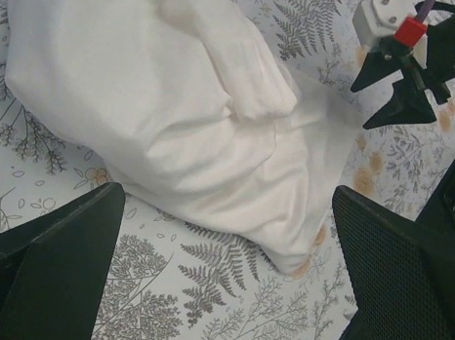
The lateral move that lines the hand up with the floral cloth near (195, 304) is 2.7 cm to the left.
